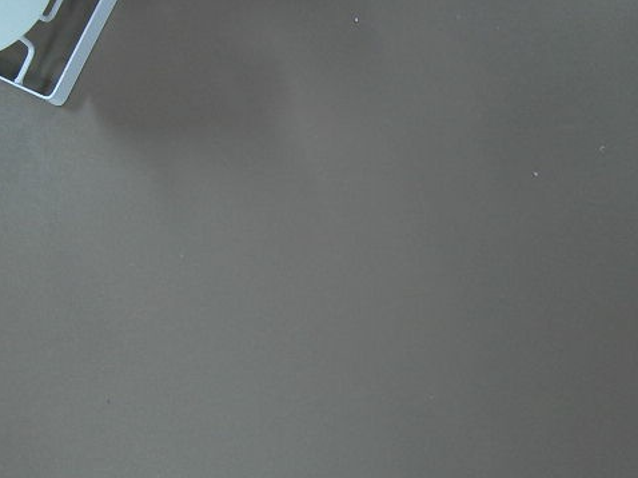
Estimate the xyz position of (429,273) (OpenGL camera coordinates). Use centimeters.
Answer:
(6.2, -1.9, -35.2)

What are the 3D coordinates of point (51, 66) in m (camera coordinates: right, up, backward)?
(-0.165, 0.107, -0.380)

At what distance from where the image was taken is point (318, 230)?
0.359m

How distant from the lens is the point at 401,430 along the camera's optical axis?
0.346 meters

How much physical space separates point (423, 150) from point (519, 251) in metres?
0.079

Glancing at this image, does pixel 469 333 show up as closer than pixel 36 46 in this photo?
Yes

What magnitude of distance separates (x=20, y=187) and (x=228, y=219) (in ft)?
0.430

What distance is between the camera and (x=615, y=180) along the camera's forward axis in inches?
13.66

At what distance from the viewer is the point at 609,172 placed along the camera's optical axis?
0.348 metres

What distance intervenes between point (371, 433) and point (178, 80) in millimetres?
235

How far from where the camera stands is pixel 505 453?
34.0 cm

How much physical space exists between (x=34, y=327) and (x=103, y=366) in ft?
0.160

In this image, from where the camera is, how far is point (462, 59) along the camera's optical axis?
1.183 ft

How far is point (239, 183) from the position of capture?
1.200 ft

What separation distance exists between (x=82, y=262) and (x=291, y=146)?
14.3 cm

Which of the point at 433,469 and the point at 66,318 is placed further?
the point at 66,318

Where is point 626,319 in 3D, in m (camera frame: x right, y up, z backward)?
(0.168, -0.044, -0.340)

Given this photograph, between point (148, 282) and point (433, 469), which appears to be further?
point (148, 282)

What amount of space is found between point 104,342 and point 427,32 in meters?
0.263

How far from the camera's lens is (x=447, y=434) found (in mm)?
343

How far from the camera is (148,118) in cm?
37.4
